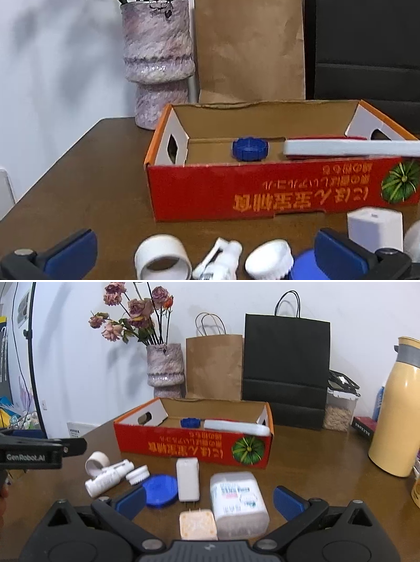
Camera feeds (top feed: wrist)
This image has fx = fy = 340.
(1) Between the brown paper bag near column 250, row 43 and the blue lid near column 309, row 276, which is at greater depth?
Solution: brown paper bag
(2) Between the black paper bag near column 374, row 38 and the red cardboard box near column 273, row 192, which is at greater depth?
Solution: black paper bag
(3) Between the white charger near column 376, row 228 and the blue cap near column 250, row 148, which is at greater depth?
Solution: blue cap
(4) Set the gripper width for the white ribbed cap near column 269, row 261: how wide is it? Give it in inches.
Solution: 1.6
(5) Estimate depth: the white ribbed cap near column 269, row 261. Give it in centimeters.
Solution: 27.0
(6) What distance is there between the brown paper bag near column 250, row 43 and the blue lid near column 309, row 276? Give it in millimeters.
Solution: 458
